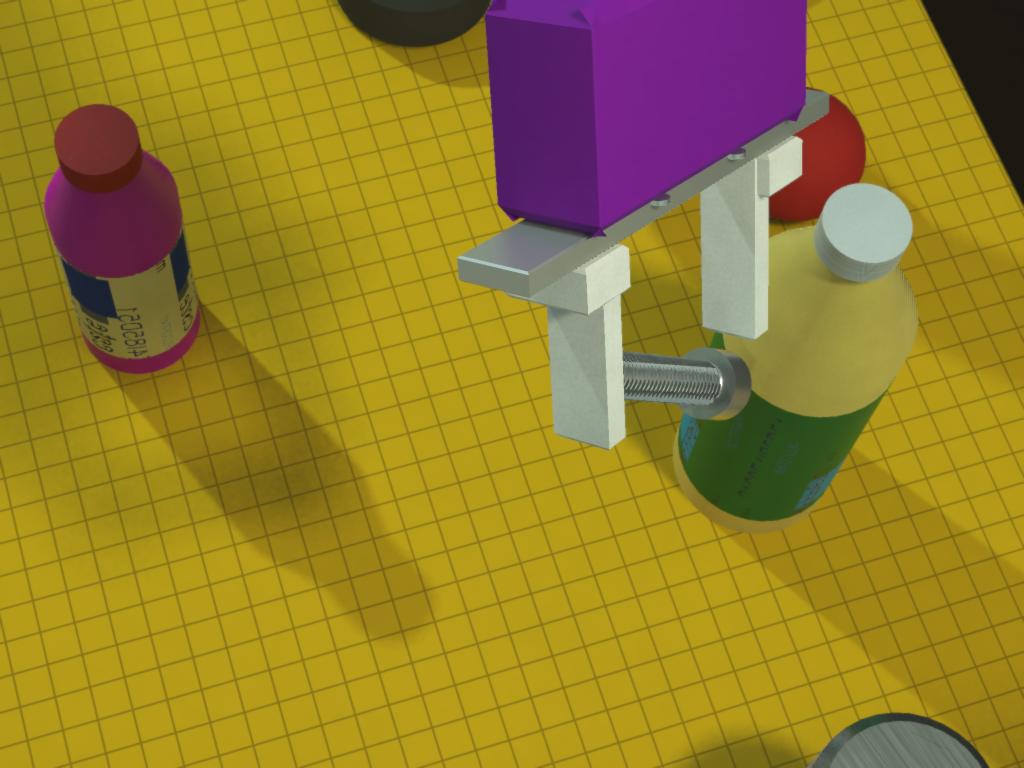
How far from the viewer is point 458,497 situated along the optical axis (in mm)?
772

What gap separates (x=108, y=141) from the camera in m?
0.665

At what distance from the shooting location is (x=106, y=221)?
682mm

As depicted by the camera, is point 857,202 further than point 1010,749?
No

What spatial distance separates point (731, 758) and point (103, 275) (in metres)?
0.309

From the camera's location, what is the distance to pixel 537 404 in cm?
79.2

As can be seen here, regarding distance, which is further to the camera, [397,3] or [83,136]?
[397,3]

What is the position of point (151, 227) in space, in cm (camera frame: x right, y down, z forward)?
(-13.5, -5.9, 69.3)

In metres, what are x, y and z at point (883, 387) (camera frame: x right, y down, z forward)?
(0.133, 0.001, 0.660)

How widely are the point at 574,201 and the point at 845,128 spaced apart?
1.415 ft

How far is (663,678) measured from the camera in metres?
0.745

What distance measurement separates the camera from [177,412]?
0.779 m

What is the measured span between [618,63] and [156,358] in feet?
1.408

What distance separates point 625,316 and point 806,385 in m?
0.178

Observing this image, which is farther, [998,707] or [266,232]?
[266,232]

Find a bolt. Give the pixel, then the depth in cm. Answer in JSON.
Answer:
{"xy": [690, 381], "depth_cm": 46.1}

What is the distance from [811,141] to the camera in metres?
0.795

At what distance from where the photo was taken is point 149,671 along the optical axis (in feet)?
2.400
